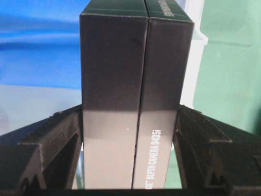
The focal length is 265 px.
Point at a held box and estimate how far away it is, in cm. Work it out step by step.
Pixel: (134, 102)
Endpoints: (81, 94), (180, 94)
Size in pixels = 180 − 81 = 99 px
Real size ≈ 4.5 cm
Distance from the camera = focal length × real size ÷ size in pixels = 265 × 4.5 ÷ 99 = 12.0 cm
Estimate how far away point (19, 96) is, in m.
0.430
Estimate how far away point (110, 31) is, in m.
0.103
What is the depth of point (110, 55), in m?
0.109
